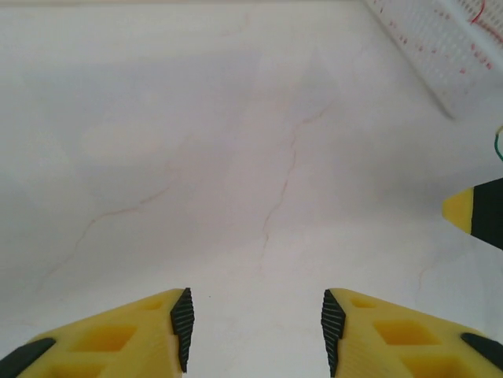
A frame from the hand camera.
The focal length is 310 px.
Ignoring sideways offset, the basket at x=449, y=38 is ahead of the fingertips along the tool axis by 0.36 m.
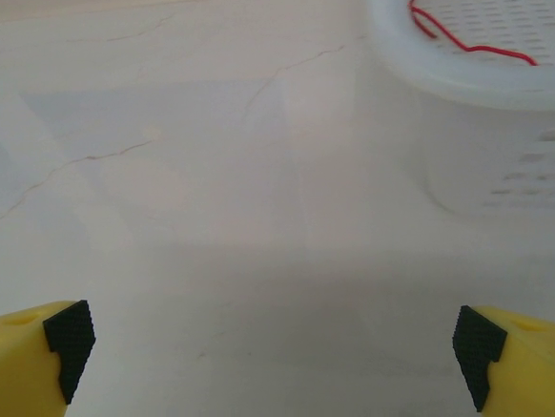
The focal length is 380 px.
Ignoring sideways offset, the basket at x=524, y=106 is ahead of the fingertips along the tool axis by 0.02 m.
